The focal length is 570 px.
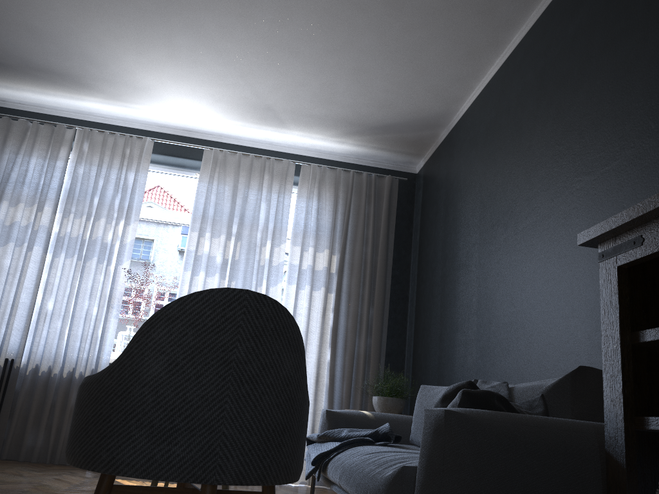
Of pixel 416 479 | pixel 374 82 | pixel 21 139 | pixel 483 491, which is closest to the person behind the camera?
pixel 483 491

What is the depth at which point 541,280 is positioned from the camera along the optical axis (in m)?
2.95

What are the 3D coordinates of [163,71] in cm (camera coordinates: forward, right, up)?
(444, -130, 144)

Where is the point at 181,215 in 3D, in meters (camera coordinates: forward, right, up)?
(5.36, -1.39, 0.38)

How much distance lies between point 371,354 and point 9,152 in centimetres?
354

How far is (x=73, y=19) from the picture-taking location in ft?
12.9

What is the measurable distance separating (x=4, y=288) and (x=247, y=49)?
272cm

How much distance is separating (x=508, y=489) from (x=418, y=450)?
1425mm

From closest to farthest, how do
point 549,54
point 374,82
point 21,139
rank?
point 549,54 → point 374,82 → point 21,139

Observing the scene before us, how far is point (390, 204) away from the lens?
17.5 feet

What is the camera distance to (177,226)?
17.6 ft

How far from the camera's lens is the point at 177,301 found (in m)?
1.37

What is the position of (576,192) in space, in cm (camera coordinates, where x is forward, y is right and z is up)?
(274, 118, 30)

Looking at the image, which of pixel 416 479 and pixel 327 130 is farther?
pixel 327 130

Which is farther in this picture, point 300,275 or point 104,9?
point 300,275

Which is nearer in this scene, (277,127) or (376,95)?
(376,95)

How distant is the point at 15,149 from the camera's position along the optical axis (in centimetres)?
489

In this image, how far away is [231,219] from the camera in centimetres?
500

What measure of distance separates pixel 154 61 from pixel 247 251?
170cm

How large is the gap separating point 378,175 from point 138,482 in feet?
10.7

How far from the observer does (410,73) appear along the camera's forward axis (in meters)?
4.15

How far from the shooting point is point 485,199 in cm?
384

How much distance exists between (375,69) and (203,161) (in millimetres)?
1850
